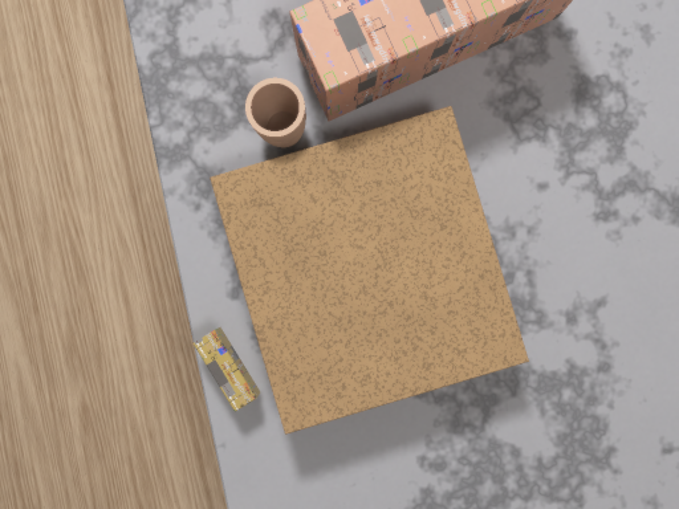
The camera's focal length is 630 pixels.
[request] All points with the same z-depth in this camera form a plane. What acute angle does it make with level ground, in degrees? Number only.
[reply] 1
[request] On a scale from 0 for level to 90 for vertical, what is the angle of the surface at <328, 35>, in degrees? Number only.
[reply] 0
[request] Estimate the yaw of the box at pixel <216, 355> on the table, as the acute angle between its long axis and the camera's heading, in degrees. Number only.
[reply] 30
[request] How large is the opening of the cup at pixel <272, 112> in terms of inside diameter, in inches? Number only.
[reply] 1.6
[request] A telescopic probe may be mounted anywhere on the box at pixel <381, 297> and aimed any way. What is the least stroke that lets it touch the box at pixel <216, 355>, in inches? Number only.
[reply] 0.7
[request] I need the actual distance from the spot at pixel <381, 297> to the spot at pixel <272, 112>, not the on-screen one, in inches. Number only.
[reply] 7.9
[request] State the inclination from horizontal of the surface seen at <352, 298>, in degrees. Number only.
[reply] 0
